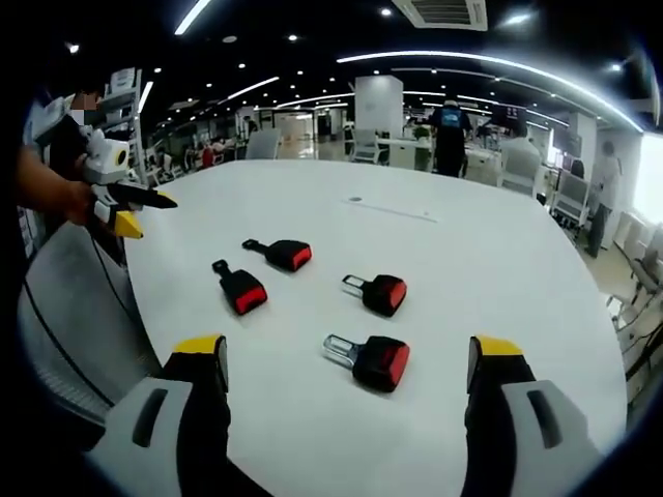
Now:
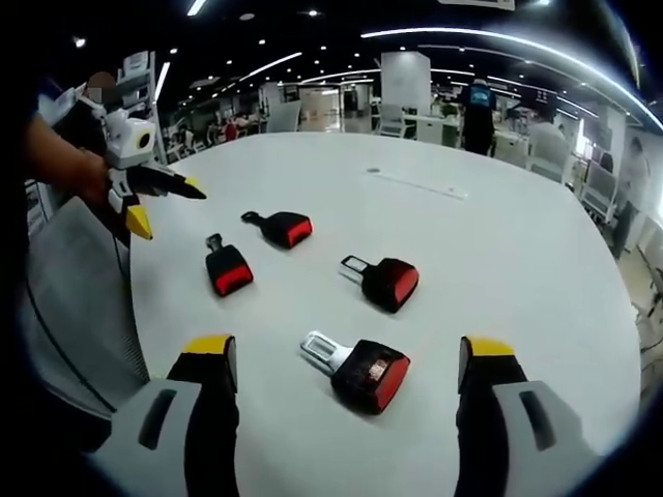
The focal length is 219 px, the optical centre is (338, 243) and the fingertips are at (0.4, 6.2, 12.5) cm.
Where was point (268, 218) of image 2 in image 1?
[270, 246]
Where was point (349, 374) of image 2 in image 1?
[366, 363]
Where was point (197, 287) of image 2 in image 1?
[213, 308]
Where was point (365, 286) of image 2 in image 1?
[364, 298]
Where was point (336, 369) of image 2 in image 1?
[354, 361]
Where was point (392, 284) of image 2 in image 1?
[387, 295]
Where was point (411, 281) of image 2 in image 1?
[401, 291]
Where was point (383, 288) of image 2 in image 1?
[380, 298]
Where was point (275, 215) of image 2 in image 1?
[276, 243]
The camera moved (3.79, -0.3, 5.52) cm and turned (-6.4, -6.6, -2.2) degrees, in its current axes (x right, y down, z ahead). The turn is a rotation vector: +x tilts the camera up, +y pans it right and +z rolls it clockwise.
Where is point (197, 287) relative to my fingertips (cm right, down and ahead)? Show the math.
Same point in image 1: (213, 308)
Lens distortion: too large to triangulate
Estimated depth ≈ 25.8 cm
Right of the camera ≈ -19.9 cm
Down from the camera ≈ 6.1 cm
From the fingertips = (right, down, depth) - fingertips = (-19.9, 6.1, 25.8) - (0.4, 6.2, 12.5) = (-20.3, -0.1, 13.3) cm
Between the fingers? no
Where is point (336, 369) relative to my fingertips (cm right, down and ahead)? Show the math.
Same point in image 1: (354, 361)
Lens distortion: large, but it mostly cancels out here
Without the rotation = (354, 361) rotated by (6.4, 6.6, 2.2) degrees = (374, 333)
Parallax in x = 374 - 336 = 38 px
Pixels from centre = 374 - 338 = 36 px
Depth = (focal length * move right - pixels from centre * move ahead) / parallax = (219 * 3.79 - 36 * 5.52) / 38 = (830.01 - 198.72) / 38 = 631.29 / 38 = 16.6 cm
Right of the camera ≈ -0.2 cm
Down from the camera ≈ 10.8 cm
From the fingertips = (right, down, depth) - fingertips = (-0.2, 10.8, 16.6) - (0.4, 6.2, 12.5) = (-0.6, 4.6, 4.1) cm
Between the fingers? no
